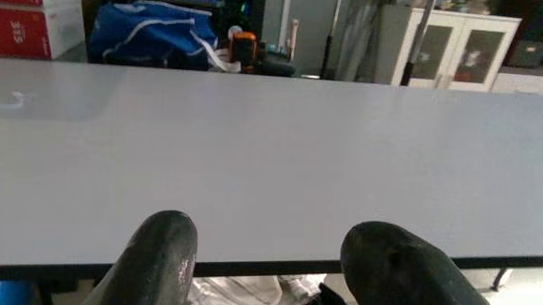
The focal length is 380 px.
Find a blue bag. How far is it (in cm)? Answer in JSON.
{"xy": [140, 33], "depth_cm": 90.6}
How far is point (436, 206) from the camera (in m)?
0.402
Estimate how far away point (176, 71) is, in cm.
82.6
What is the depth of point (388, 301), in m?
0.079
